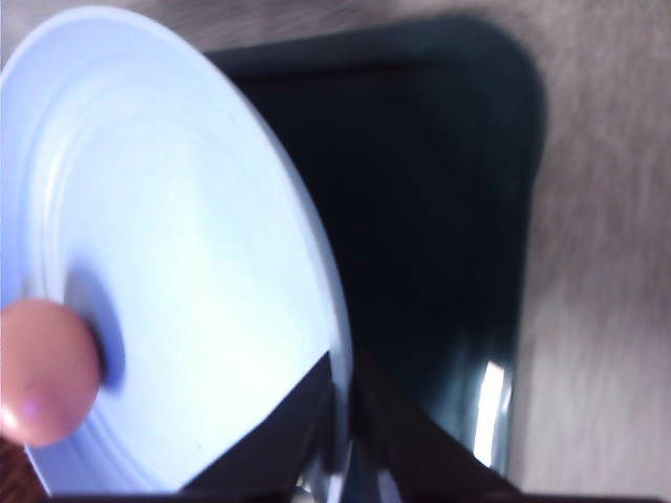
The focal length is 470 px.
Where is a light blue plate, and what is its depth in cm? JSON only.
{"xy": [189, 210], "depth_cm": 15.4}
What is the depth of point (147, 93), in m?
0.148
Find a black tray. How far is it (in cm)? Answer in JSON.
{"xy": [419, 210], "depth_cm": 12.9}
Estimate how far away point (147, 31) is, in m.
0.130
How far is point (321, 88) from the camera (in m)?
0.139
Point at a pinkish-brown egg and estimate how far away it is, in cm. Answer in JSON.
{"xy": [42, 368], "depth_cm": 18.1}
